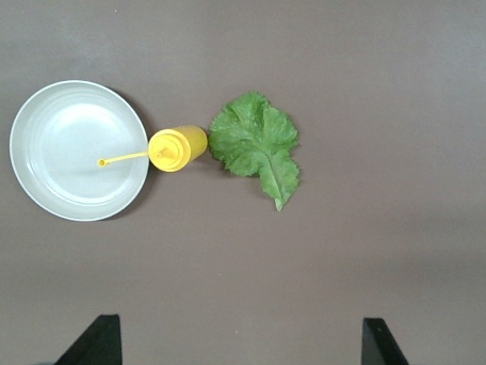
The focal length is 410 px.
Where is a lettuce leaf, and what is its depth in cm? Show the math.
Position in the image: (254, 137)
Endpoints: (220, 112), (298, 174)
Size in pixels = √((298 − 220)² + (174 − 112)²) = 100 px
Actual size ≈ 14.1 cm
Depth = focal length × actual size / size in pixels = 410 × 14.1 / 100 = 57.8 cm
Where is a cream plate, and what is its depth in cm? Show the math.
Position in the image: (74, 124)
Endpoints: (79, 81), (79, 220)
Size in pixels = 220 − 81 = 139 px
Actual size ≈ 19.7 cm
Depth = focal length × actual size / size in pixels = 410 × 19.7 / 139 = 58.1 cm
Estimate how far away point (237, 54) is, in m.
0.580
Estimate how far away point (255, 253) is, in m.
0.623
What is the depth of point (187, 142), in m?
0.464
